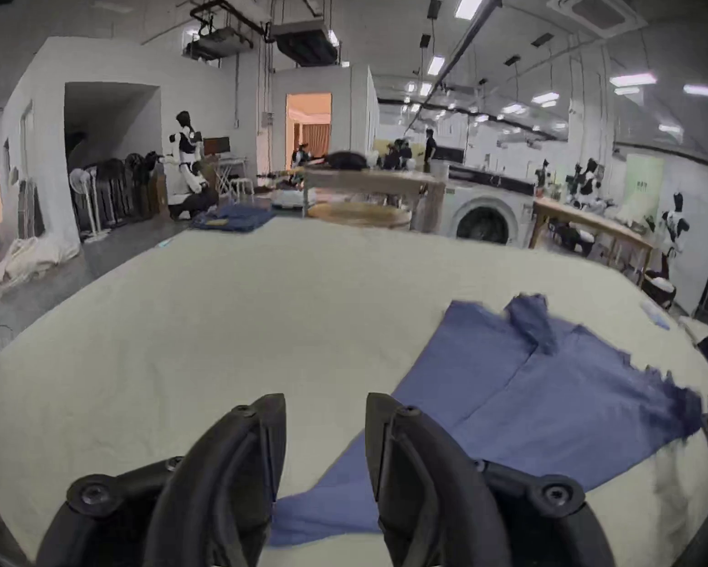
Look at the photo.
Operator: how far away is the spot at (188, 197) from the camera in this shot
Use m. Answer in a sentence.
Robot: The depth of the spot at (188, 197) is 2.888 m.
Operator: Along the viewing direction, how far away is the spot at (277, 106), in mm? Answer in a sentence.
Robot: The estimated depth of the spot at (277, 106) from the camera is 5223 mm.
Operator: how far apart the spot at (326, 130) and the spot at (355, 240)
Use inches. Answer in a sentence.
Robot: The straight-line distance between the spot at (326, 130) and the spot at (355, 240) is 241.5 in.
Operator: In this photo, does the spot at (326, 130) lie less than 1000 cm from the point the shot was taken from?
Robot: Yep.
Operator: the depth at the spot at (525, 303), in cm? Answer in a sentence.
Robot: Along the camera's viewing axis, the spot at (525, 303) is 42.8 cm out.
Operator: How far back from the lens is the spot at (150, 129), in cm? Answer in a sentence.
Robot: From where the picture was taken, the spot at (150, 129) is about 309.9 cm away.
